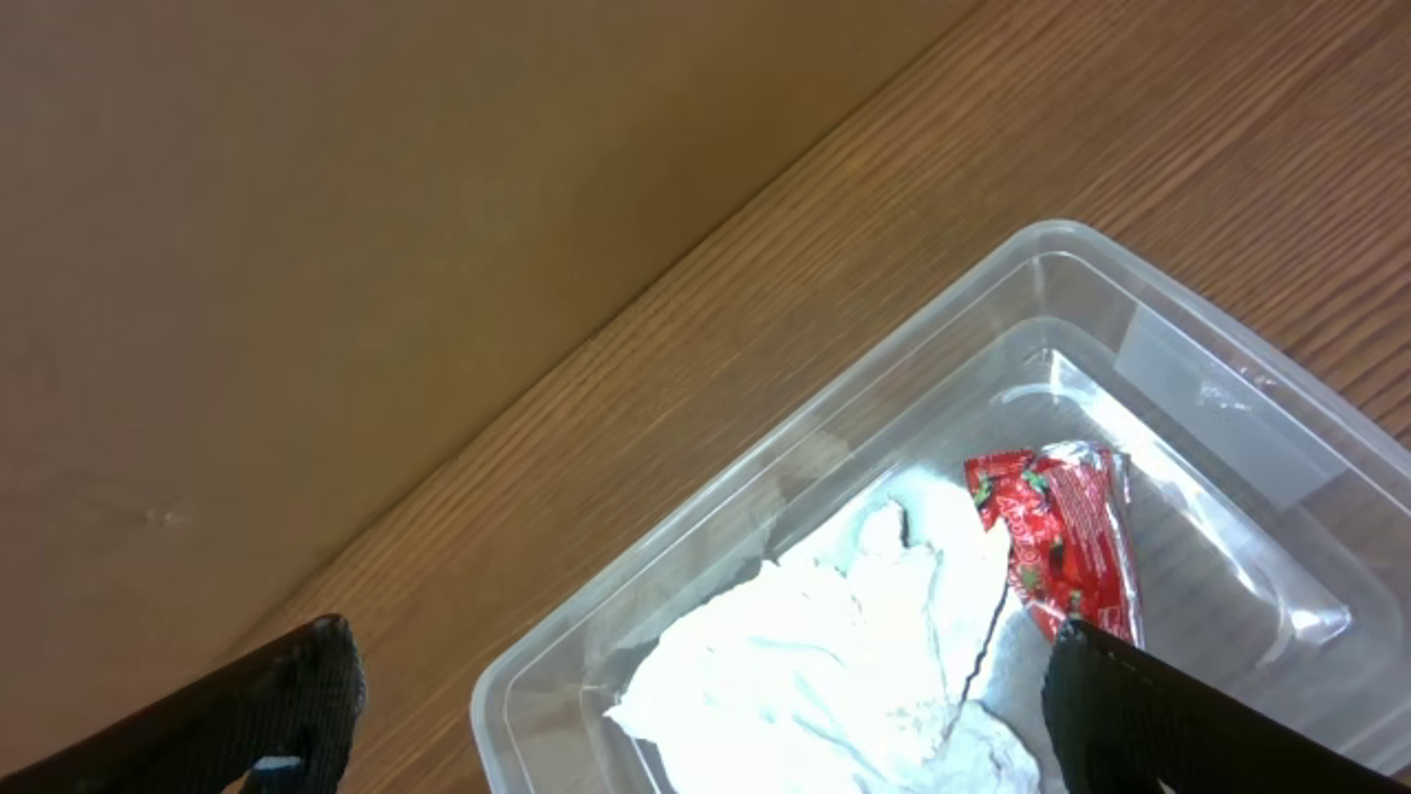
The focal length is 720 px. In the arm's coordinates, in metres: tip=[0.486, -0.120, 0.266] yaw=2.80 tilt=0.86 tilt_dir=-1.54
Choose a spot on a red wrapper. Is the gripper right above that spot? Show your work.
Red wrapper: at (1050, 488)
Spot straight below the gripper: (924, 661)
Error right in the picture ≈ 0.059 m
Error up in the picture ≈ 0.071 m
Picture right, in the arm's axes = (cos(yaw), sin(yaw)) = (cos(2.80), sin(2.80)) = (-0.942, 0.335)
Picture up, in the arm's axes = (-sin(yaw), cos(yaw)) = (-0.335, -0.942)
Move = error right × picture right + error up × picture up = 0.059 × (-0.942, 0.335) + 0.071 × (-0.335, -0.942) = (-0.079, -0.047) m
Goal = tip + move = (0.486, -0.120) + (-0.079, -0.047) = (0.407, -0.167) m
Distance to move = √((-0.079)² + (-0.047)²) = 0.092 m
Lined up (within 0.02 m)? 0.092 ≥ 0.02, so no
